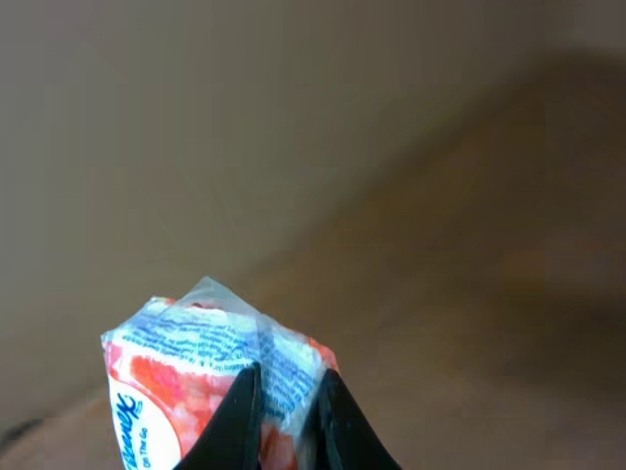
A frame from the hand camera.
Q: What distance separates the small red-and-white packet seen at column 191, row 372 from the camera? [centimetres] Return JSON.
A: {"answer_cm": 10.1}
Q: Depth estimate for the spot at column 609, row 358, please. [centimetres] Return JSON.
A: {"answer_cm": 29.2}
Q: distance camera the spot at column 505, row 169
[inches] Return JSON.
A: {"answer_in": 16.1}
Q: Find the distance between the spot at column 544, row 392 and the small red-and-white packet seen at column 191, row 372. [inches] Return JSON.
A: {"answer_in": 10.6}
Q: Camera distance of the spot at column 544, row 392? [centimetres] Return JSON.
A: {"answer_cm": 28.7}
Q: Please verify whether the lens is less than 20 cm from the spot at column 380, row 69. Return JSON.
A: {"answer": false}
